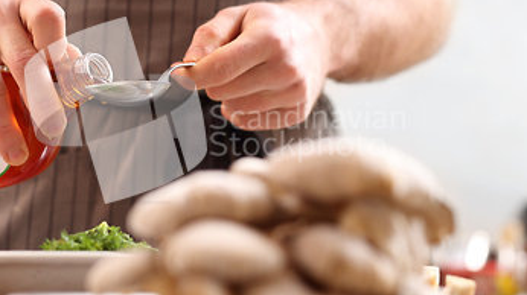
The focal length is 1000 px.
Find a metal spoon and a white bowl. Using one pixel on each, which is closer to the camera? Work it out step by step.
Metal spoon: at (134, 88), depth ≈ 80.3 cm
White bowl: at (15, 274), depth ≈ 68.1 cm
Comparison: 68.1 < 80.3
Answer: white bowl
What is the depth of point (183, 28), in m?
1.112
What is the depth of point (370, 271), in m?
0.470
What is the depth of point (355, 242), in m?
0.477
